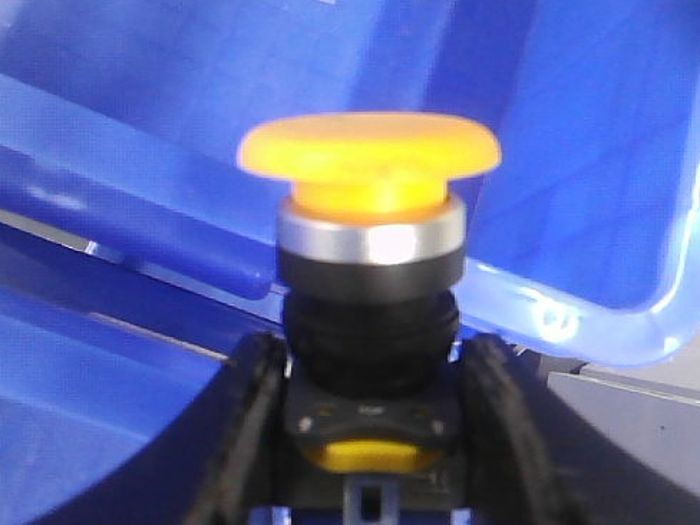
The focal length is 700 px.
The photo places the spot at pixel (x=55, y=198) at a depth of 189 millimeters.
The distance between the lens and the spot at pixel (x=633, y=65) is 261 millimeters.
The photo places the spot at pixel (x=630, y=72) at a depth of 261 millimeters.
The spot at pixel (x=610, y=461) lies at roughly 89 millimeters from the camera.
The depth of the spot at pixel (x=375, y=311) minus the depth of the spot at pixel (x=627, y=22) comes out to -167 millimeters.
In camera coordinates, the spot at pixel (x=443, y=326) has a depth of 122 millimeters.
